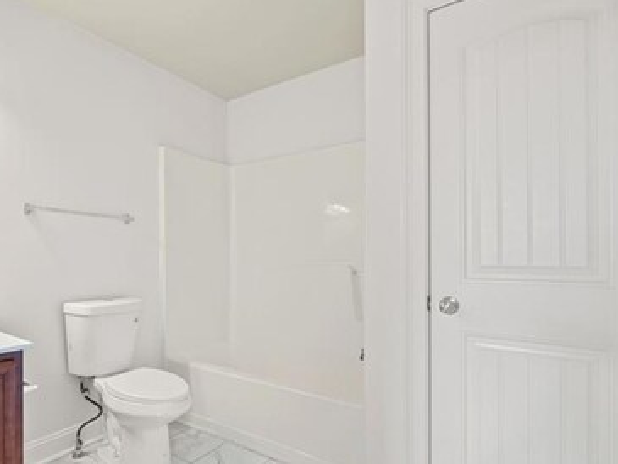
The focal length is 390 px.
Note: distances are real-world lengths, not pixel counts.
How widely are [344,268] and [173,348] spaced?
1.30m

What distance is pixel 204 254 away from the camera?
292 cm

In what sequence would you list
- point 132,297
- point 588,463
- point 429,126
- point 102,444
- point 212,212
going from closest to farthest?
1. point 588,463
2. point 429,126
3. point 102,444
4. point 132,297
5. point 212,212

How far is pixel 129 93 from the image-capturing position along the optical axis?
2421mm

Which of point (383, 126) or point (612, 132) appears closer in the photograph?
point (612, 132)

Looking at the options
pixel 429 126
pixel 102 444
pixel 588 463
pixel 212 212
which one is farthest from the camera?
pixel 212 212

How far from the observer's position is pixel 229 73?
2.85 meters

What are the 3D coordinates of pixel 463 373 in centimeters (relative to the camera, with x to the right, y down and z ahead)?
(53, 52, 151)

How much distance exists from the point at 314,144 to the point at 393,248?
1507mm

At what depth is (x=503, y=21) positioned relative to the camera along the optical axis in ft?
5.19

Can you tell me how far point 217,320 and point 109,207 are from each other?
1.24 m

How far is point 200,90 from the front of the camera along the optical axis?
3.03 meters

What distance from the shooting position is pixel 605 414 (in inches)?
52.7

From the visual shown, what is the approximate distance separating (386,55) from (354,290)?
148cm

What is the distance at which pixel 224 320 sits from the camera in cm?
305

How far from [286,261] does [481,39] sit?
1794 mm

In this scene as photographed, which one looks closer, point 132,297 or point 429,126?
point 429,126

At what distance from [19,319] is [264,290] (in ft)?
5.58

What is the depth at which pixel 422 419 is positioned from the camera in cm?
154

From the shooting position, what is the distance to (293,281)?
2.92 metres

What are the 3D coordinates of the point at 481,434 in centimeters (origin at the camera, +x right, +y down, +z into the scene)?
(59, 73, 146)

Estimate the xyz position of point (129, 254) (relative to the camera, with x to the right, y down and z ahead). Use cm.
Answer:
(-115, 15, 233)

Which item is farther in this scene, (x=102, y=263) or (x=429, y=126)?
(x=102, y=263)
